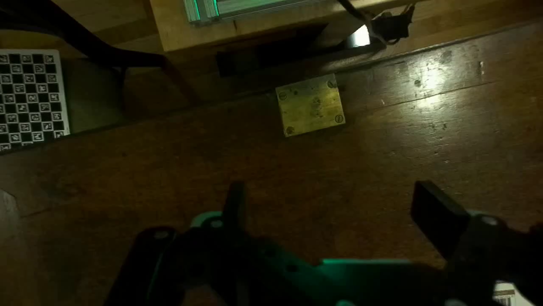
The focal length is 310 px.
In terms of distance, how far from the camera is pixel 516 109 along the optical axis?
380 millimetres

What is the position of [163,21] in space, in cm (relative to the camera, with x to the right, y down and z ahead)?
(-13.1, -15.7, 36.8)

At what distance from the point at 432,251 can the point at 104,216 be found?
1.381 feet

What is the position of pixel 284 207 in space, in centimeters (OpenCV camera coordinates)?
(1.4, 6.5, 38.9)

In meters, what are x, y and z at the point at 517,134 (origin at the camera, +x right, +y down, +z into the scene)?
(0.300, -0.025, 0.384)

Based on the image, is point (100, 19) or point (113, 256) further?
point (100, 19)

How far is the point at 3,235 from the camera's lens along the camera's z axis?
403 millimetres

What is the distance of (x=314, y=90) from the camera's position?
0.381 m

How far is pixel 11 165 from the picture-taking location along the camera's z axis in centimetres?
39.3

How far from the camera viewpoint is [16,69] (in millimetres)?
685

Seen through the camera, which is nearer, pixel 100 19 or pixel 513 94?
pixel 513 94

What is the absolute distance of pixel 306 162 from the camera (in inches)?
15.14

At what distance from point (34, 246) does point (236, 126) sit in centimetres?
30.5

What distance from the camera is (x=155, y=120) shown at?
1.250 feet

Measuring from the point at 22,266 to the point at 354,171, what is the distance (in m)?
0.446

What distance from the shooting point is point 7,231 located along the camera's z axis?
40.2 cm

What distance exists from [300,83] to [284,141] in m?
0.074

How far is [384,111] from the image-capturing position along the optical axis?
0.381 metres

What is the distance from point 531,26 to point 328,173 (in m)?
0.297

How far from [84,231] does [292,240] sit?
0.265m
